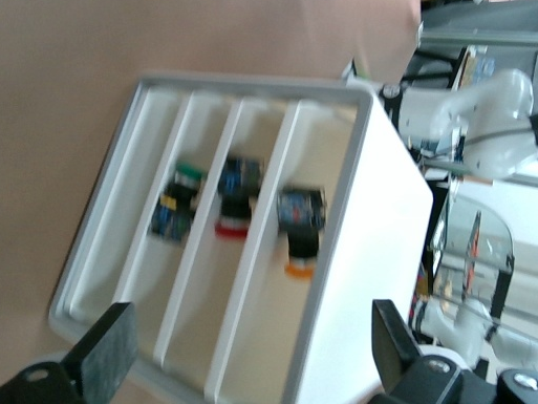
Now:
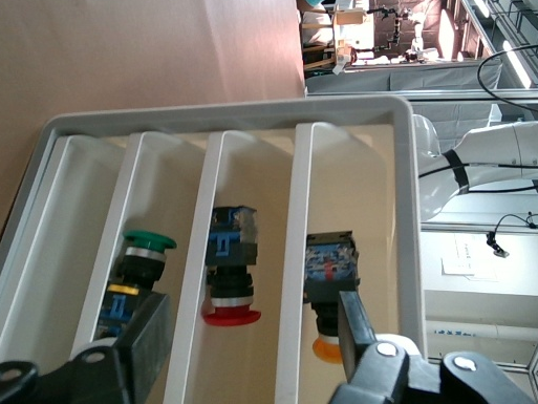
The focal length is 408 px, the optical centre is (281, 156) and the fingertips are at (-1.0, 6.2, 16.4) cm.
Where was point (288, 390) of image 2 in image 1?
[240, 287]
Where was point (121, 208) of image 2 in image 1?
[172, 147]
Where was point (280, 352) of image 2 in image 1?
[241, 262]
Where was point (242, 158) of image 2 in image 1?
[264, 119]
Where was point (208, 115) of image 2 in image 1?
[235, 86]
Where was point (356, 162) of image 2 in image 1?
[340, 134]
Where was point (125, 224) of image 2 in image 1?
[176, 159]
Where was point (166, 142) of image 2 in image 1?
[212, 99]
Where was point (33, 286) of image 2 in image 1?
[123, 193]
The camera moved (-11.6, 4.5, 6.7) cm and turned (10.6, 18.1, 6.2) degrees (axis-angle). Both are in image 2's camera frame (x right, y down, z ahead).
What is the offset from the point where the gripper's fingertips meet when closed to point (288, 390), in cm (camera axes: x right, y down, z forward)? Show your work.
Same point in image 1: (240, 287)
Lens distortion: small
Without the rotation = (240, 287) rotated by (-10.6, -18.1, -6.2) degrees = (113, 405)
Shift in x = 113 - 288 = -175 px
Pixels from centre = 113 - 281 = -168 px
Depth = (focal length · move right - pixels from centre · move ahead) / shift = (408 · (-11.6) - (-168) · 6.7) / (-175) = (-4732.8 - (-1125.6)) / (-175) = -3607.2 / (-175) = 20.6 cm
Right of the camera = (x - centre x) · depth / focal length = (288 - 281) · 20.6 / 408 = 0.4 cm
Down from the camera = (y - centre y) · depth / focal length = (390 - 156) · 20.6 / 408 = 11.8 cm
Offset = (right, down, depth) - fingertips = (0.4, 11.8, 20.6) - (-1.0, 6.2, 16.4) = (1.4, 5.6, 4.2) cm
Is that point where the fingertips would close? no
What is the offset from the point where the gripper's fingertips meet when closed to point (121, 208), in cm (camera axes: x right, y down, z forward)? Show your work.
Same point in image 1: (172, 147)
Lens distortion: small
Without the rotation = (172, 147) rotated by (-10.6, -18.1, -6.2) degrees = (16, 250)
Shift in x = 16 - 121 = -105 px
Pixels from centre = 16 - 281 = -265 px
Depth = (focal length · move right - pixels from centre · move ahead) / shift = (408 · (-11.6) - (-265) · 6.7) / (-105) = (-4732.8 - (-1775.5)) / (-105) = -2957.3 / (-105) = 28.2 cm
Right of the camera = (x - centre x) · depth / focal length = (121 - 281) · 28.2 / 408 = -11.1 cm
Down from the camera = (y - centre y) · depth / focal length = (208 - 156) · 28.2 / 408 = 3.6 cm
Offset = (right, down, depth) - fingertips = (-11.1, 3.6, 28.2) - (-1.0, 6.2, 16.4) = (-10.1, -2.6, 11.8) cm
Is that point where the fingertips would close? no
